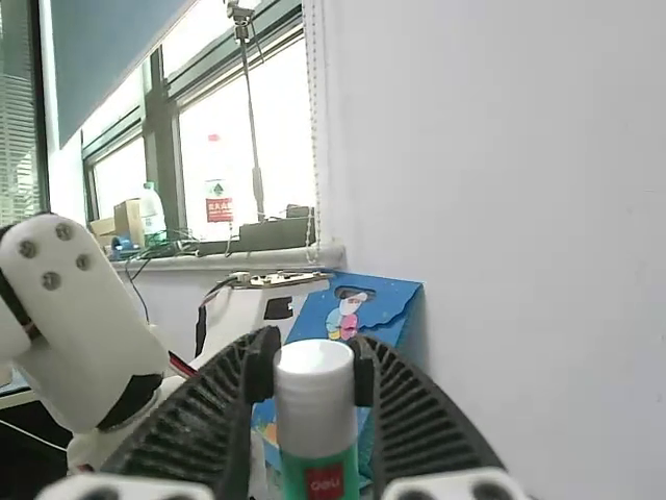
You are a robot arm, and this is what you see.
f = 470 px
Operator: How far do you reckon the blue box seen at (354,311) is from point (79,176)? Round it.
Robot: 70 inches
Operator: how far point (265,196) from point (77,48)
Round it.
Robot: 44 inches
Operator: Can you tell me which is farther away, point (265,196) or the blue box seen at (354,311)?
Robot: point (265,196)
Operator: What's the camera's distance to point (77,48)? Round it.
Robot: 63 inches
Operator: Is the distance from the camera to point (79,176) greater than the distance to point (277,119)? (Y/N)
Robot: Y
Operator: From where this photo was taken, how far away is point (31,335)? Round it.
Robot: 6 inches
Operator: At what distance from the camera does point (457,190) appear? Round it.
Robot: 21 inches
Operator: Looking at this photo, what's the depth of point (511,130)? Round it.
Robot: 19 inches
